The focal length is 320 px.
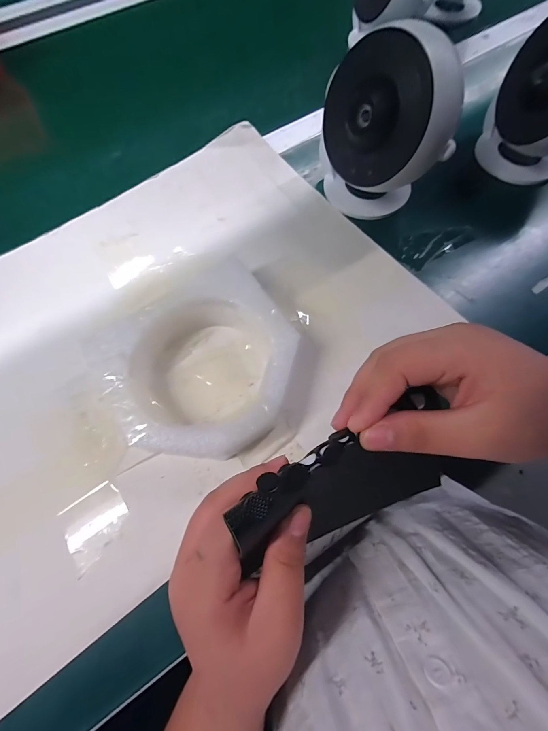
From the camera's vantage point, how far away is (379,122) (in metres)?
0.265

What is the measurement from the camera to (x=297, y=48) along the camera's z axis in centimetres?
47.2

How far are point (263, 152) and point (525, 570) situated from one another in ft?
1.444

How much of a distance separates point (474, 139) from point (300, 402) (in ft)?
1.249

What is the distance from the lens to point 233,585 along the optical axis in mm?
149

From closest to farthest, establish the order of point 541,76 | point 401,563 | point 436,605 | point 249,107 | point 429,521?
point 436,605
point 401,563
point 429,521
point 541,76
point 249,107

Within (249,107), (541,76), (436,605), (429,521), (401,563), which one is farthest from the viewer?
(249,107)

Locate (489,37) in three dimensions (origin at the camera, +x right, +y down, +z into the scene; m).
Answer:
(0.305, -0.463, 0.453)

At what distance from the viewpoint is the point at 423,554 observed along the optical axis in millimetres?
219

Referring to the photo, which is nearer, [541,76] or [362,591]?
[362,591]

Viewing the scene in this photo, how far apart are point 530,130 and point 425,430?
349mm

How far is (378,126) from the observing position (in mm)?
266

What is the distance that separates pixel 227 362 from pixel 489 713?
0.827ft

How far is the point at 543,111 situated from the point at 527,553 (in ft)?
1.215

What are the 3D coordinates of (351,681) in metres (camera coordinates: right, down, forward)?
(0.042, 0.169, 0.172)

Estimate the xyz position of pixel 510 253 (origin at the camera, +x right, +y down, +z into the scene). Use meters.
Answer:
(0.239, -0.113, 0.324)

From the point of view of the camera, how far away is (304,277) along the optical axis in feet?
1.032

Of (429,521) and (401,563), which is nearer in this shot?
(401,563)

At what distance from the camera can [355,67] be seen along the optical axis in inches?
10.17

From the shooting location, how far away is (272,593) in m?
0.150

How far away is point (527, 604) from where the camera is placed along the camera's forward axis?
173mm

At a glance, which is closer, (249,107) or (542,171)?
(542,171)

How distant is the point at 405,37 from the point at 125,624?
453mm
